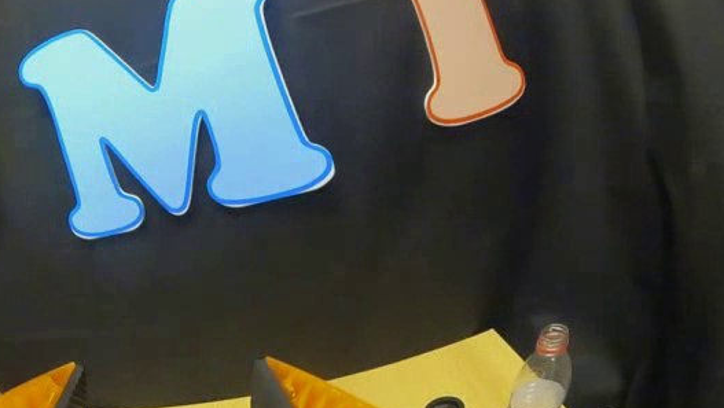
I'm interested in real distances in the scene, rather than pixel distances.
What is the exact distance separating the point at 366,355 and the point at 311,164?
31.9 cm

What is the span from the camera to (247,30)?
43.7 cm

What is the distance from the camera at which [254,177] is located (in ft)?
1.574

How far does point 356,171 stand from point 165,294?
0.971ft

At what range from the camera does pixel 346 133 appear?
49.1 centimetres

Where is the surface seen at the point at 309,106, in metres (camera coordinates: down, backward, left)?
(-0.121, -0.474, 0.054)

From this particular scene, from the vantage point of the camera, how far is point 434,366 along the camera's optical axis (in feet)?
1.982

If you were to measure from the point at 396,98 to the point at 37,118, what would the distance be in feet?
1.438

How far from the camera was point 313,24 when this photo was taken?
45.3cm

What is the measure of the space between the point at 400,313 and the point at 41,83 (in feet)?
1.899

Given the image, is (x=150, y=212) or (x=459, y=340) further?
(x=459, y=340)

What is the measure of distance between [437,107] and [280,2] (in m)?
0.222

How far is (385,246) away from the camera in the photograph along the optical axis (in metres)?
0.544

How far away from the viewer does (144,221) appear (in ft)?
1.558

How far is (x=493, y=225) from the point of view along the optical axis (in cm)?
57.2

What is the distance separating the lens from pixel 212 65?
1.437ft

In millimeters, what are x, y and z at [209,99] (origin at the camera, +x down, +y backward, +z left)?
(-131, -447, 162)

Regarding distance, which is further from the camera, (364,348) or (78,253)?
(364,348)

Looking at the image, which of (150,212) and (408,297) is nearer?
(150,212)

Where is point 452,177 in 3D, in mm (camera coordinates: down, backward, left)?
(-33, -535, -114)

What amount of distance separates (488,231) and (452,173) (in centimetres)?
10.7
